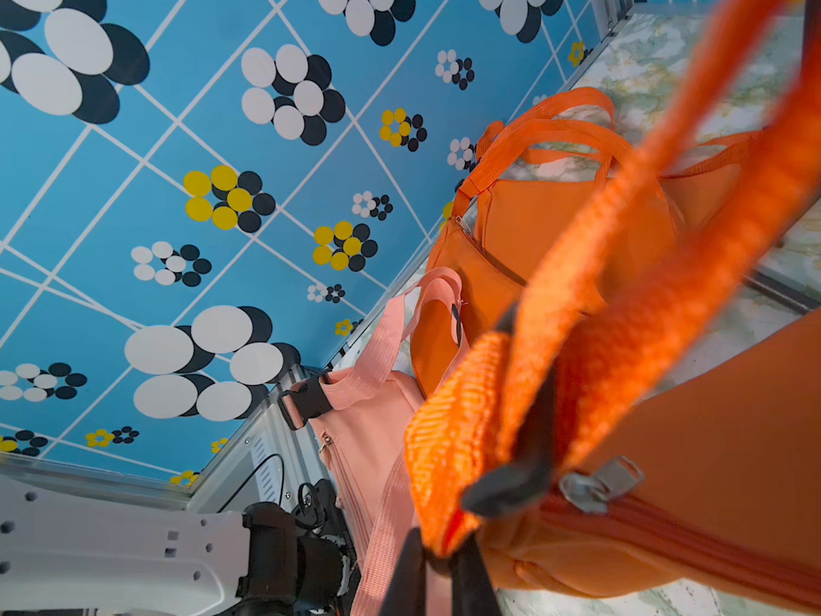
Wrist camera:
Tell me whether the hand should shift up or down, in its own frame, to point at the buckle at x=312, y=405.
down
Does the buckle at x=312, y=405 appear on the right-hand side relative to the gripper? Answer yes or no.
no
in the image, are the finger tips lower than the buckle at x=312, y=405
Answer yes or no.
yes
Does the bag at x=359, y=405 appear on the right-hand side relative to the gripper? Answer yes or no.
no
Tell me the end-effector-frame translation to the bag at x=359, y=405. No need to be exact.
left: 8 centimeters, down: 19 centimeters and forward: 30 centimeters
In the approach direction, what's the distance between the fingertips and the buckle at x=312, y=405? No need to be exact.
28 centimeters
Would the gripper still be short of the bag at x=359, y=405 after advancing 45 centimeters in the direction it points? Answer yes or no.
no
